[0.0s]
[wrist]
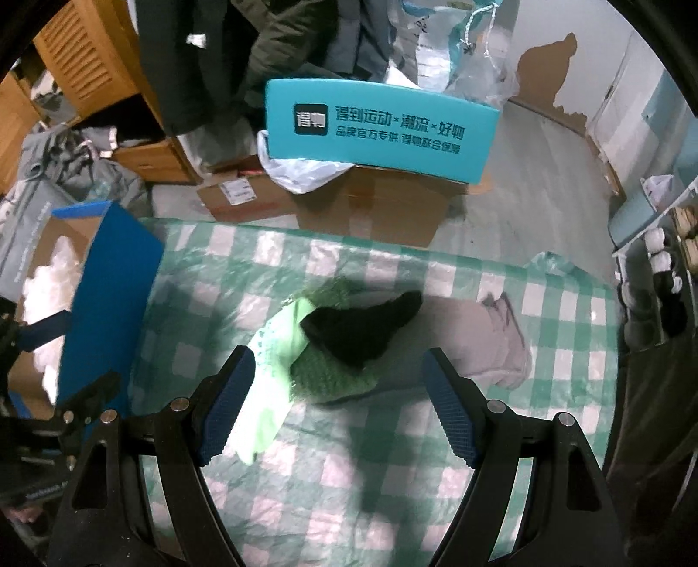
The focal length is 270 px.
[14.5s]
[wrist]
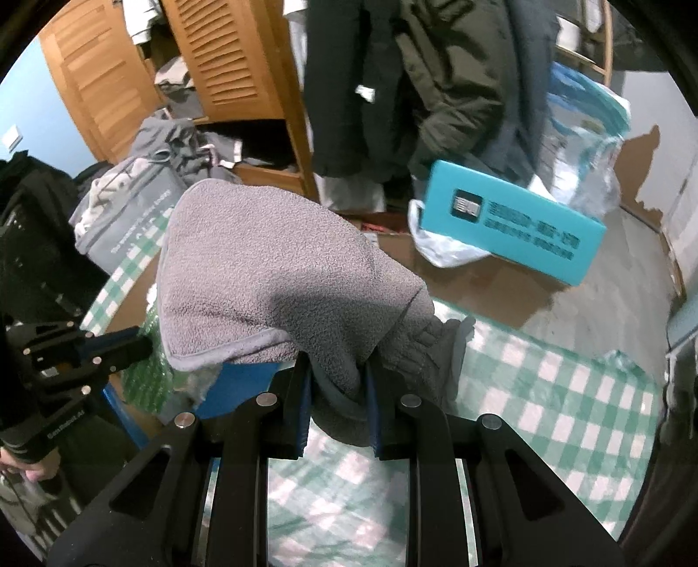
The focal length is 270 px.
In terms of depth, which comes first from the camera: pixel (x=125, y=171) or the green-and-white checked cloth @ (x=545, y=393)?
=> The green-and-white checked cloth @ (x=545, y=393)
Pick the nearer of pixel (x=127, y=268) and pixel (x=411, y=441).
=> Pixel (x=411, y=441)
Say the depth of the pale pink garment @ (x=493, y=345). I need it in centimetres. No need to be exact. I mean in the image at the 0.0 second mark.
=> 19 centimetres
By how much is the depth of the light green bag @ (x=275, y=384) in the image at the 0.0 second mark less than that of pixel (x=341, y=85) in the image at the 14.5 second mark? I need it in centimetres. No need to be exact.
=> 19 centimetres
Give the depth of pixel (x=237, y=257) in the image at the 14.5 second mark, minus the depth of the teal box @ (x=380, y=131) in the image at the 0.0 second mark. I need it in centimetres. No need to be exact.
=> -23 centimetres
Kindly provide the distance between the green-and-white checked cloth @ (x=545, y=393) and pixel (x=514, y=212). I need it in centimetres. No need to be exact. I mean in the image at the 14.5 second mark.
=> 28 centimetres
